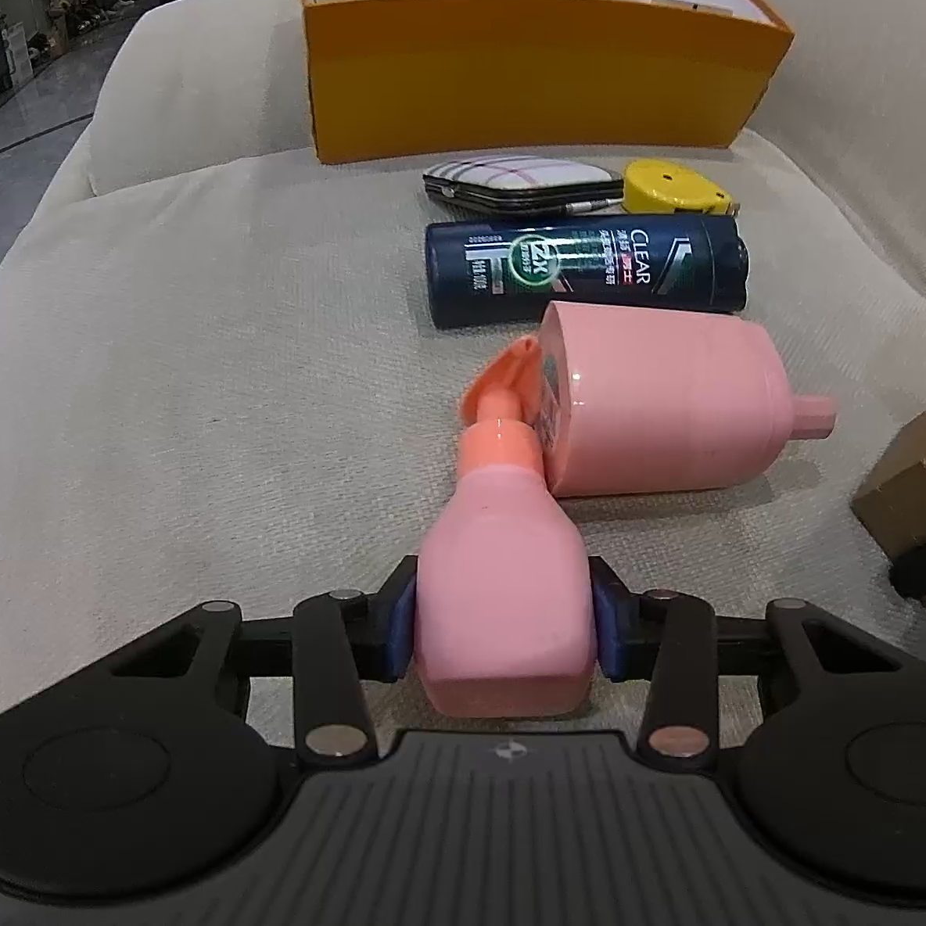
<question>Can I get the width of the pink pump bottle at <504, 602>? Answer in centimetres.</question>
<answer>3.3 cm</answer>
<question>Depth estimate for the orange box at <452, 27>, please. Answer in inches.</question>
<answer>9.5 in</answer>
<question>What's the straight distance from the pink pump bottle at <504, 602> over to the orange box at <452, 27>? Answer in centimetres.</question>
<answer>26.9 cm</answer>
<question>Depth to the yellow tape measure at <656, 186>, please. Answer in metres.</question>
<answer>0.272 m</answer>
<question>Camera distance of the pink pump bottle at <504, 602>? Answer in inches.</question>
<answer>4.6 in</answer>
